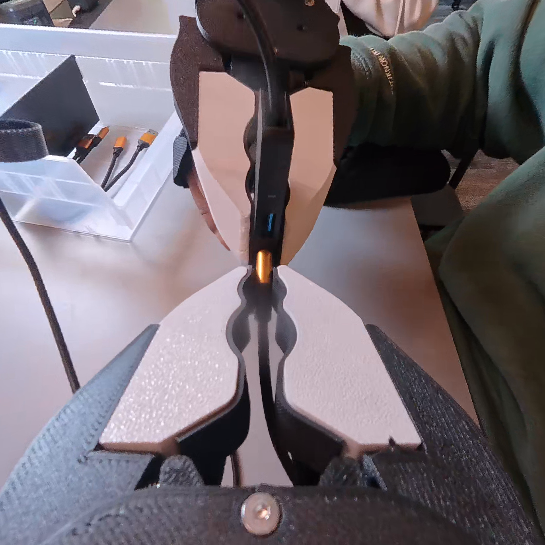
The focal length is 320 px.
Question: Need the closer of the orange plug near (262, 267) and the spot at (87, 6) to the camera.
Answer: The orange plug near (262, 267)

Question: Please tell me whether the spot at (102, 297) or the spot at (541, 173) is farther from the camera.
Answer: The spot at (102, 297)

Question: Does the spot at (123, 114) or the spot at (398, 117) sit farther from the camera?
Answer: The spot at (123, 114)

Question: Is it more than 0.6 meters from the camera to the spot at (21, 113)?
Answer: No

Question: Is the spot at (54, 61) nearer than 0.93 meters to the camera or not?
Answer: Yes

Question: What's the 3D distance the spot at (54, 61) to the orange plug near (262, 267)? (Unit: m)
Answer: 0.443 meters

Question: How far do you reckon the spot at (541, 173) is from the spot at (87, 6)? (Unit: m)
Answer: 1.002 meters

